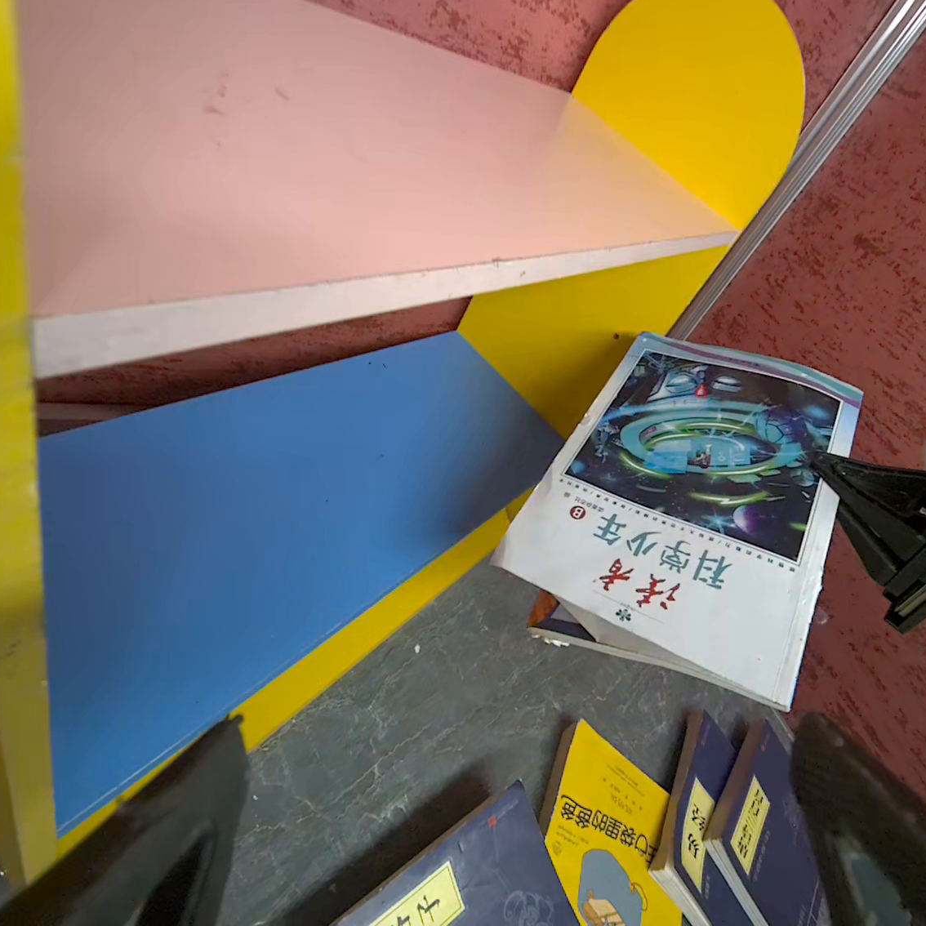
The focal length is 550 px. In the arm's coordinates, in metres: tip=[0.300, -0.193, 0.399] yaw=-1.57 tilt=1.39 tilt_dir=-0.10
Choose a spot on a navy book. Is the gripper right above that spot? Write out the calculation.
Navy book: at (485, 876)
Where the gripper would land: below the picture
Gap right in the picture ≈ 0.163 m
Gap up in the picture ≈ 0.086 m
Picture right, in the arm's axes = (cos(yaw), sin(yaw)) = (cos(-1.57), sin(-1.57)) = (0.001, -1.000)
Picture up, in the arm's axes = (-sin(yaw), cos(yaw)) = (1.000, 0.001)
Move = gap right × picture right + gap up × picture up = 0.163 × (0.001, -1.000) + 0.086 × (1.000, 0.001) = (0.086, -0.163) m
New position = tip + move = (0.300, -0.193) + (0.086, -0.163) = (0.386, -0.356) m
Distance to move = √(0.086² + (-0.163)²) = 0.184 m
Lined up (within 0.02 m)? 0.184 ≥ 0.02, so no
